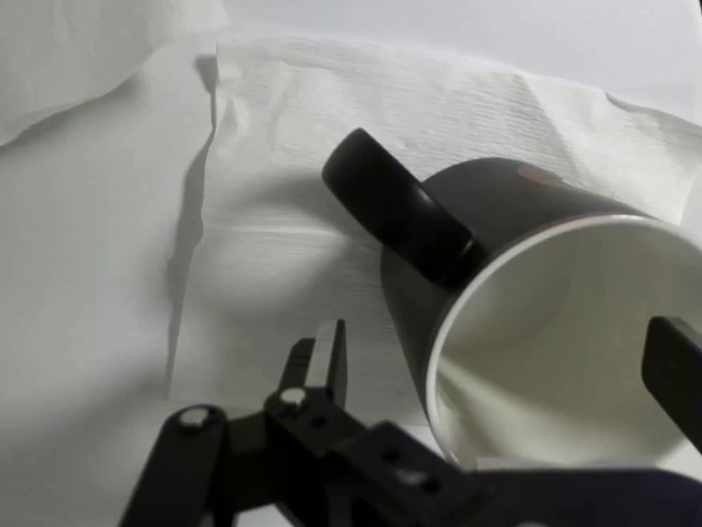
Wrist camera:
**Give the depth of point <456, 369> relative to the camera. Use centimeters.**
21.7 cm

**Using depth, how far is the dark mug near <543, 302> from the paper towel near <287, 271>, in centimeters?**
10.8 cm

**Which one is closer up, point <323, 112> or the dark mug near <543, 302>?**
point <323, 112>

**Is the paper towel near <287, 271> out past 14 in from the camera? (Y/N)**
N

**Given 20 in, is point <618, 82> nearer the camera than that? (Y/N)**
Y

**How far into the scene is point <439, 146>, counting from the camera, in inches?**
8.1 in

